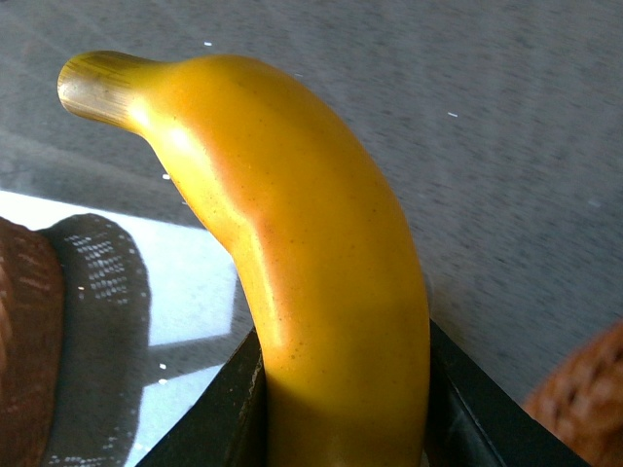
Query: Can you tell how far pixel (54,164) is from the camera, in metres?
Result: around 0.415 m
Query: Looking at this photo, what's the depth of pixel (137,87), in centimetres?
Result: around 8.6 cm
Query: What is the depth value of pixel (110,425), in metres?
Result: around 0.331 m
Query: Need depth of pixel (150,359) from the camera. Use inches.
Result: around 12.7 in
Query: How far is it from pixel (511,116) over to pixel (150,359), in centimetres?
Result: around 32.3 cm
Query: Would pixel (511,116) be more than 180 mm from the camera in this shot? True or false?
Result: true
